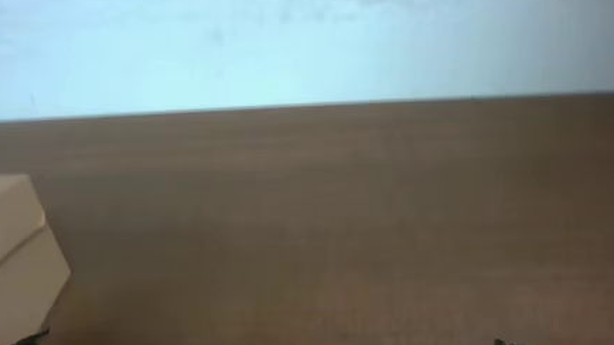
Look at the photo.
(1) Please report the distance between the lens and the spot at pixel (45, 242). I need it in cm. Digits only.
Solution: 33.2
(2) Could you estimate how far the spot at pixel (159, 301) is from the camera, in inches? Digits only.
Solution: 13.5
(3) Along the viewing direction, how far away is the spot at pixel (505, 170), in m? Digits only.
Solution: 0.489
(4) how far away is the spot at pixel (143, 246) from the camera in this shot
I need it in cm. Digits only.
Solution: 39.8
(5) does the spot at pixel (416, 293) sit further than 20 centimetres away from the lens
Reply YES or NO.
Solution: YES
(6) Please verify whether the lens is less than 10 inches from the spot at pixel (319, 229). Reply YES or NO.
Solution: NO
